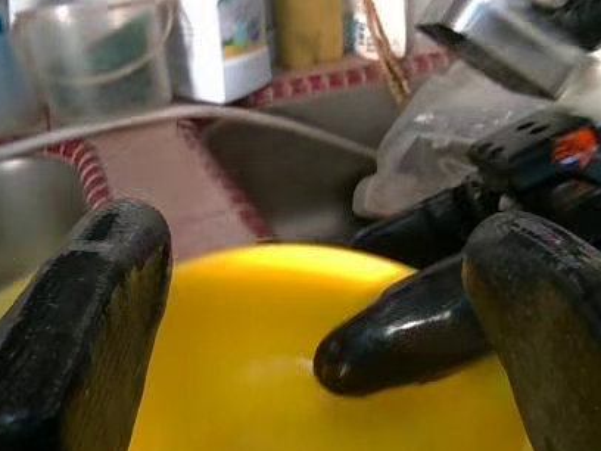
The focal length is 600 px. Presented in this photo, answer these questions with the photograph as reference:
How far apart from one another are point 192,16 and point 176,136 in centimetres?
10.3

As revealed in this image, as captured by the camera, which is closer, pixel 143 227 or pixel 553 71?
pixel 143 227

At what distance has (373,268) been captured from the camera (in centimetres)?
19.5

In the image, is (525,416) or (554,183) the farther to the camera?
(554,183)

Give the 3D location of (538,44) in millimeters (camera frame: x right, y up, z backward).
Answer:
(61, 47, -153)

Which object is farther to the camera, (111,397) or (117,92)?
(117,92)

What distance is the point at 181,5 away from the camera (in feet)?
1.541

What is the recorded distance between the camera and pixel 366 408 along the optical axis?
18.5 centimetres

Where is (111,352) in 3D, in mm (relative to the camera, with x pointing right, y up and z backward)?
(-22, -15, -71)

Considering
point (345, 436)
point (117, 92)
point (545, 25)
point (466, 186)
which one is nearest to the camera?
point (545, 25)

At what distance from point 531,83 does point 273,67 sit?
44.7cm

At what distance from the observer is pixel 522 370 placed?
0.091 metres

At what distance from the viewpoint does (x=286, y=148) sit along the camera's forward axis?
1.779ft

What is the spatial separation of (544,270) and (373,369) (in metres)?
0.100

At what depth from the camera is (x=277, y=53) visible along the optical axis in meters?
0.583

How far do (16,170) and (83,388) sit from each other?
1.459 feet

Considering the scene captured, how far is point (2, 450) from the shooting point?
0.054 m

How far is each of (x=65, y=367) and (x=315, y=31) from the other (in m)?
0.554

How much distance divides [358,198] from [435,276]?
405 millimetres

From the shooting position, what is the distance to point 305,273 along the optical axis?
0.675ft

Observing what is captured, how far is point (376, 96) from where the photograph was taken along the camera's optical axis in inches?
22.65

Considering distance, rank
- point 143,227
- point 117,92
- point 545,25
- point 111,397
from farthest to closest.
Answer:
point 117,92
point 545,25
point 143,227
point 111,397

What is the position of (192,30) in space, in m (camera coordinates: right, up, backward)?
(-0.089, 0.161, -0.476)
